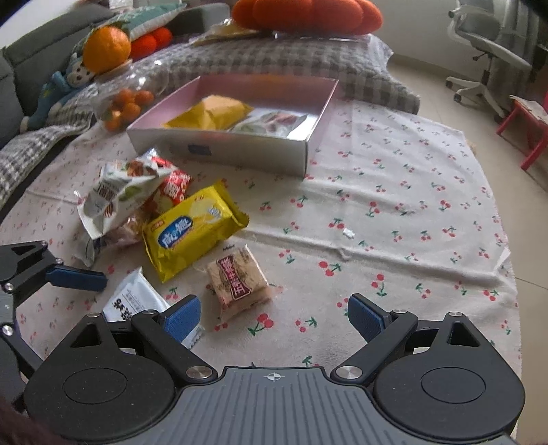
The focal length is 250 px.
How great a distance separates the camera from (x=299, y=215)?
227mm

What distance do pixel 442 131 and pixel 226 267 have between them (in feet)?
1.23

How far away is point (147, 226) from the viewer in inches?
8.15

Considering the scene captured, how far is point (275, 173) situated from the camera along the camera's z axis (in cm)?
26.3

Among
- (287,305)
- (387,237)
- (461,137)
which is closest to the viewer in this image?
(287,305)

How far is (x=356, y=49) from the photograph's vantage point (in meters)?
0.39

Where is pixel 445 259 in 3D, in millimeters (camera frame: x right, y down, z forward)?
(147, 20, 185)

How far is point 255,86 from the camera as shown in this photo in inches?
14.61

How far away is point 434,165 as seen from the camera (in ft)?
0.86

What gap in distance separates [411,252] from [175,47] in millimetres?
917

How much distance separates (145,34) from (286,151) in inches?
31.82

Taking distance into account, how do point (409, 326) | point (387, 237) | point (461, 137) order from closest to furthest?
1. point (409, 326)
2. point (387, 237)
3. point (461, 137)

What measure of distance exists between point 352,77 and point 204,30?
0.69m

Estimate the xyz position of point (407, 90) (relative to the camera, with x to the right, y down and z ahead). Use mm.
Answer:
(225, -247, 339)

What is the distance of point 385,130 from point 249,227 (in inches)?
9.49

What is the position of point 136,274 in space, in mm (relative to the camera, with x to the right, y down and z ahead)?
(-110, 30, 181)

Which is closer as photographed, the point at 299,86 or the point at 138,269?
the point at 138,269

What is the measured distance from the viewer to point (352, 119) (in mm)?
327

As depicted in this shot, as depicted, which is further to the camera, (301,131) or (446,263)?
(301,131)

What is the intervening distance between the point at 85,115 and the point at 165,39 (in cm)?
47.3

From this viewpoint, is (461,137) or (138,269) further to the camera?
(461,137)

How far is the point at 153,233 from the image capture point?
20.0 cm

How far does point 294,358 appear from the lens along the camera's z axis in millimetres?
153
